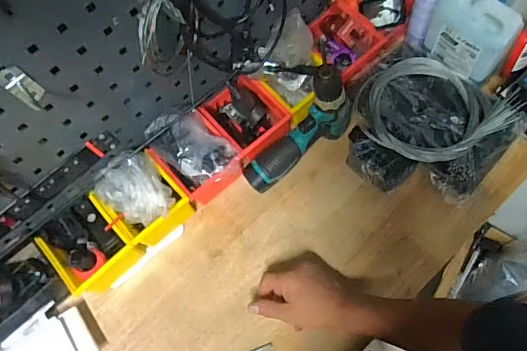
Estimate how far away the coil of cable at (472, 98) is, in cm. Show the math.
Opposite edges: (357, 100), (521, 116)
Actual size ~ 25.9 cm
Apparent size = sqrt((521 - 357)**2 + (116 - 100)**2) = 165 px
Focal length ~ 420 px
Depth = focal length * actual size / apparent size = 420 * 25.9 / 165 = 65.9 cm
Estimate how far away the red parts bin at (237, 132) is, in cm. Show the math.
Opposite edges: (215, 134), (271, 90)
Actual size ~ 12.2 cm
Apparent size = sqrt((271 - 215)**2 + (134 - 90)**2) = 71 px
Depth = focal length * actual size / apparent size = 420 * 12.2 / 71 = 72.2 cm
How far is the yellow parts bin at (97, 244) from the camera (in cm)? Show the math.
Opposite edges: (59, 214), (119, 280)
Actual size ~ 13.8 cm
Apparent size = sqrt((119 - 59)**2 + (280 - 214)**2) = 89 px
Depth = focal length * actual size / apparent size = 420 * 13.8 / 89 = 65.1 cm
